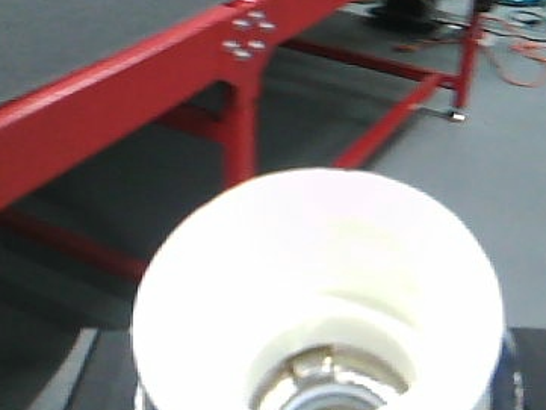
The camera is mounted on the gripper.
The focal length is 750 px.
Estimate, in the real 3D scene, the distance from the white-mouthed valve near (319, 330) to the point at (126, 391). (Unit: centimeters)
3.3 centimeters
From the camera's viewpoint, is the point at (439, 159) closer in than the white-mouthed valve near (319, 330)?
no
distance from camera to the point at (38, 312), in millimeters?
1717 millimeters
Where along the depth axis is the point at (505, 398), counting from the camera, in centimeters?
10.0 centimeters
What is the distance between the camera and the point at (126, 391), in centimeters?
10.7 centimeters
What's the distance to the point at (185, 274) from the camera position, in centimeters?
11.4 centimeters
